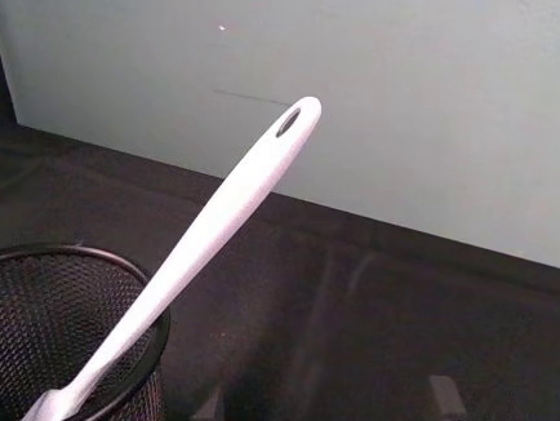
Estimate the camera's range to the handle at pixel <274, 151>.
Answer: 0.140 meters
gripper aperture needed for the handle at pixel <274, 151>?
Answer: 0.011 meters
